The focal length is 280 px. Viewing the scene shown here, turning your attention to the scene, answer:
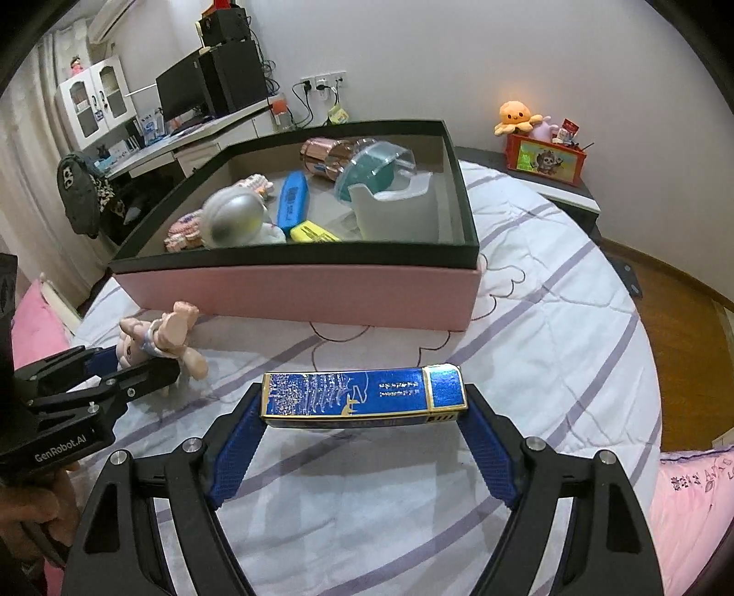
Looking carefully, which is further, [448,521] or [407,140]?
[407,140]

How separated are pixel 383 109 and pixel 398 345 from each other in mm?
1337

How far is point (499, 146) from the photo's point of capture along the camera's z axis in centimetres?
101.6

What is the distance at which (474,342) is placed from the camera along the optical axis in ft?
0.485

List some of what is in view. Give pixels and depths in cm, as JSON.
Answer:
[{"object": "blue pack", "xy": [362, 395], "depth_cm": 10.1}, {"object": "pink box", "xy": [297, 294], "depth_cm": 15.4}, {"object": "striped bedspread", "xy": [550, 321], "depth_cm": 14.6}]

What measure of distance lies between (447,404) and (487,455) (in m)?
0.026

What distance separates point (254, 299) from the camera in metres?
0.165

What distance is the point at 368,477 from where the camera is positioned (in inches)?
4.43

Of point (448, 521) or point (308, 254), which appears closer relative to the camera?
point (448, 521)

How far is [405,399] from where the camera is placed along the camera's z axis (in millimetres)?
99

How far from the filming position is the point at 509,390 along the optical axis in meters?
0.126

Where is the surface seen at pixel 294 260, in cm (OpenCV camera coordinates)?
(-3.3, -2.7, 13.6)

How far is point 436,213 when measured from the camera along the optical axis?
0.545 feet

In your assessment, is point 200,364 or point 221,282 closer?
point 200,364

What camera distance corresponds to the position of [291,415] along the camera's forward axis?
0.319 feet

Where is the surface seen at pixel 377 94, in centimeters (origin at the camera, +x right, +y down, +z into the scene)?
(7.4, -101.2, 101.1)

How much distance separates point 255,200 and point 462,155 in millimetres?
1160

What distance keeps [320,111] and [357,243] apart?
1435mm
